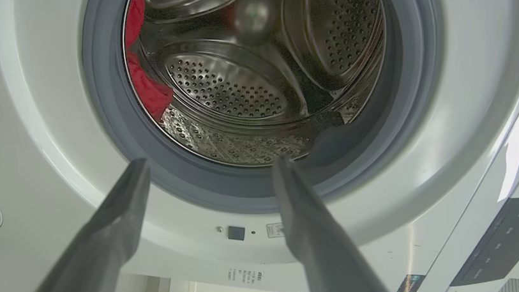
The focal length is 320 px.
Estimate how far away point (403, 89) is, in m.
0.299
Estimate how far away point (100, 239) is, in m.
0.082
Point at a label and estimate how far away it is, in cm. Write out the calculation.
Location: (242, 276)
Opposite edges: (227, 274), (262, 278)
Span in pixels = sqrt((262 - 227)**2 + (278 - 274)**2) = 35 px
True span ~ 5.0 cm
Depth = focal length * true span / span in pixels = 320 * 5.0 / 35 = 45.7 cm
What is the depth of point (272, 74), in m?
0.703
